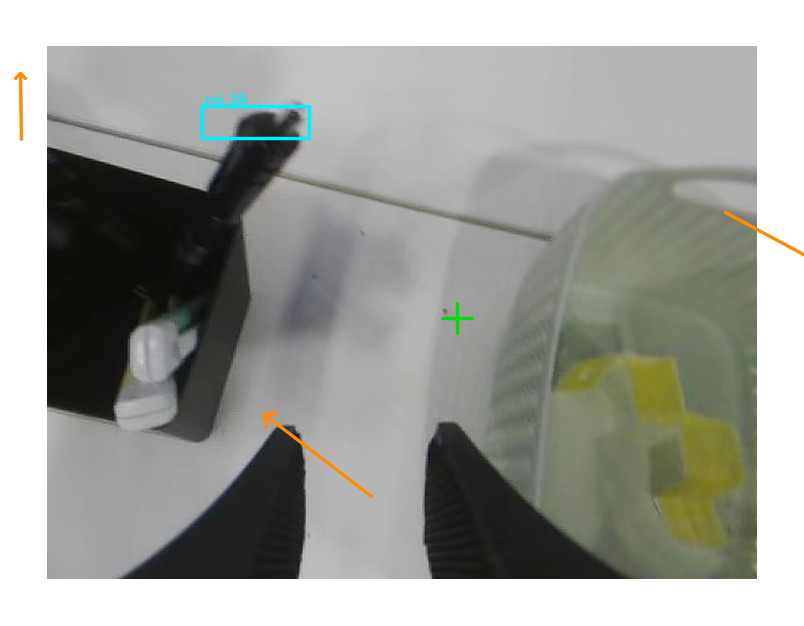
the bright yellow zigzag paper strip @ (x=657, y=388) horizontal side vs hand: right
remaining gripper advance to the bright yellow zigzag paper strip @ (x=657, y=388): 132 millimetres
